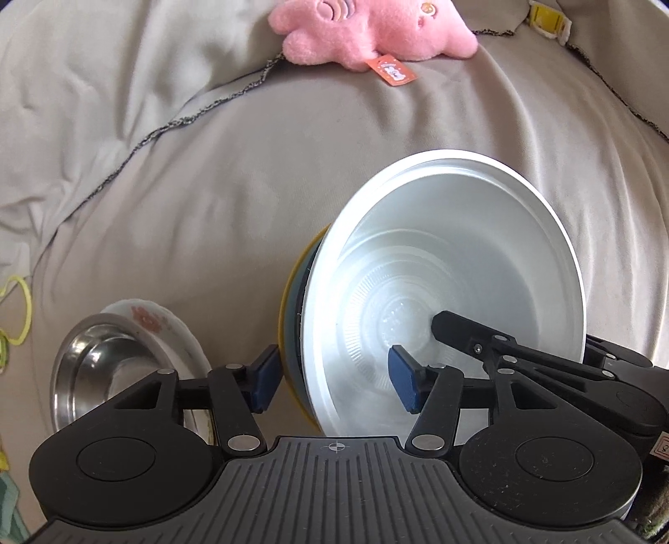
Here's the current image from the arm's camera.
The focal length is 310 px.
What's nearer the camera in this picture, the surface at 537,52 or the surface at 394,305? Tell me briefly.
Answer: The surface at 394,305 is closer.
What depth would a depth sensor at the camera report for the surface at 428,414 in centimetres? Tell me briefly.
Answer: Close to 7.1 centimeters.
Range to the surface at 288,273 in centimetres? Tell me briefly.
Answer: The surface at 288,273 sits about 24.8 centimeters away.
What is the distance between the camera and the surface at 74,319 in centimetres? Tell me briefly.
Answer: Maybe 27.7 centimeters.
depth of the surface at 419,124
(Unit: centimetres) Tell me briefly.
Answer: It's 26.9 centimeters away.
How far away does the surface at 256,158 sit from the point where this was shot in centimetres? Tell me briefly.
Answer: I'd say 28.7 centimeters.
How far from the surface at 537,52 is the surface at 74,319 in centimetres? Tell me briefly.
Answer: approx 72.6 centimeters
